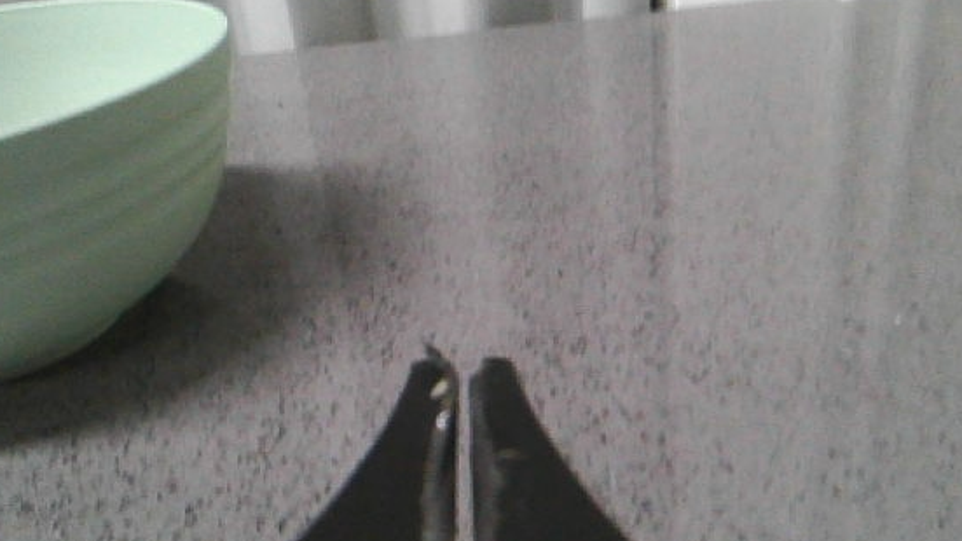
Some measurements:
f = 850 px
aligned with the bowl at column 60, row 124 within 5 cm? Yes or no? No
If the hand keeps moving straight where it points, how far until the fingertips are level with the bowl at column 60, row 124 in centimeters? Looks like 11.1 cm.
